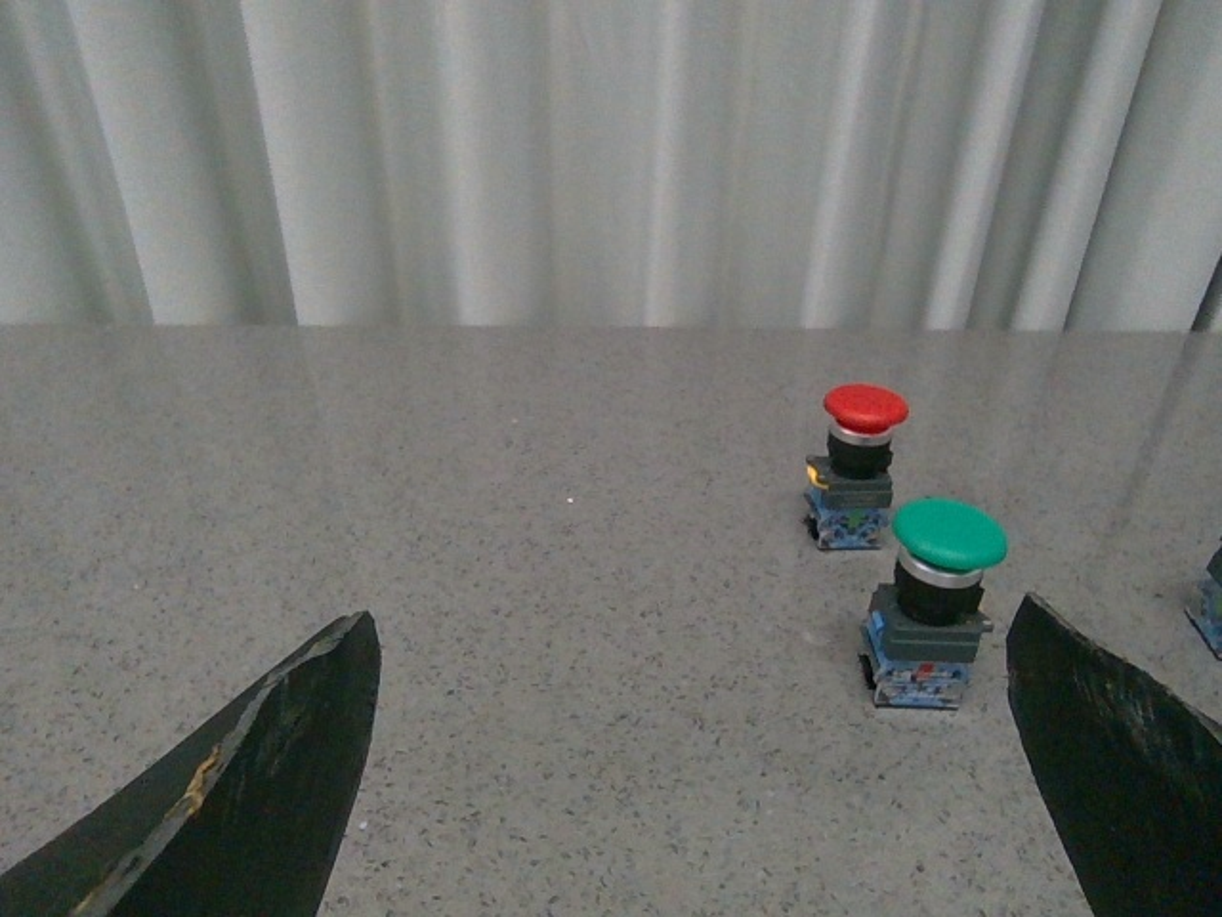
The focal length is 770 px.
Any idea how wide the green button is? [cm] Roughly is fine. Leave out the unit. 4
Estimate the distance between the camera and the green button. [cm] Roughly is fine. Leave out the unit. 25
